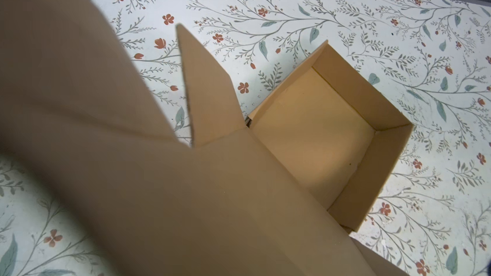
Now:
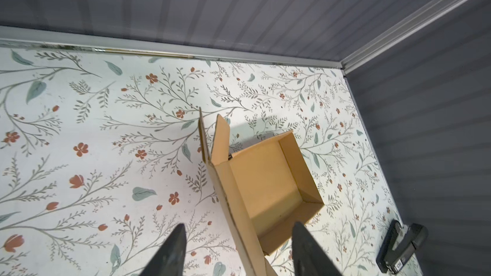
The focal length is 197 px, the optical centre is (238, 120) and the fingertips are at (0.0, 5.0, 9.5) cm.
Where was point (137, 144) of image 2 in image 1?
[216, 28]
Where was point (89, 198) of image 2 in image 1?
[167, 60]
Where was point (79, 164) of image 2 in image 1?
[164, 30]
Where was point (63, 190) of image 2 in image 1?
[149, 47]
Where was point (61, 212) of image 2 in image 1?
[144, 63]
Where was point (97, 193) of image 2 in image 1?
[175, 59]
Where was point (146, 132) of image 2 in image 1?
[226, 20]
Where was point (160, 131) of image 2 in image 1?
[239, 23]
